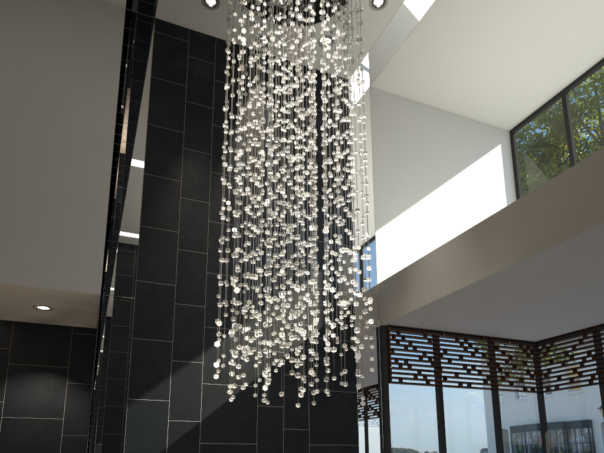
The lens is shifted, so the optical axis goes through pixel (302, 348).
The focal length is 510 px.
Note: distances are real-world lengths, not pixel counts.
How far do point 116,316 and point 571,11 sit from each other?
18.5ft

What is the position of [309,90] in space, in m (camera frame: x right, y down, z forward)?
(0.07, -2.26, 4.46)

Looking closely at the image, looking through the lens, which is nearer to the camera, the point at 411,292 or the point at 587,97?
the point at 411,292

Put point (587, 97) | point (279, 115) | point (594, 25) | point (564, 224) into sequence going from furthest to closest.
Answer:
point (587, 97) → point (594, 25) → point (279, 115) → point (564, 224)

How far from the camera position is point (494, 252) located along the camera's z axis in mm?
4152

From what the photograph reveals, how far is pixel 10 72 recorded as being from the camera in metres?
4.71

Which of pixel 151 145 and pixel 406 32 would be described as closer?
pixel 151 145

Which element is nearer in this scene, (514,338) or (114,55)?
(114,55)

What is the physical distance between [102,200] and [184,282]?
3.52 feet

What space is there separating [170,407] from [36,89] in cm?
324

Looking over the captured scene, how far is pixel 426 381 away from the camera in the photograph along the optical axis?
5.77m

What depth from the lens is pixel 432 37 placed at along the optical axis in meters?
5.69

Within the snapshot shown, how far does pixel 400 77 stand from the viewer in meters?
6.28

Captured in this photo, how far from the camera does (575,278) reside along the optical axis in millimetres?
4246

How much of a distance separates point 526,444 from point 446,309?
7.63 feet

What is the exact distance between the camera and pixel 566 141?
6399mm

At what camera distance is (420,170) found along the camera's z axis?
6.47 metres

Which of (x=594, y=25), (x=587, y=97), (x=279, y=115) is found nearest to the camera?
(x=279, y=115)

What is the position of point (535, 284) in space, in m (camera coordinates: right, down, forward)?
(2.02, -0.55, 4.40)

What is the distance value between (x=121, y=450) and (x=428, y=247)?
4.21 meters

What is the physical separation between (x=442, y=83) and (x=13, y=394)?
621 centimetres

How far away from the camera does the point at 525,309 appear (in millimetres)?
5113

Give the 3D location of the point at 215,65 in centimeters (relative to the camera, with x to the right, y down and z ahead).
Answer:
(-95, -312, 560)
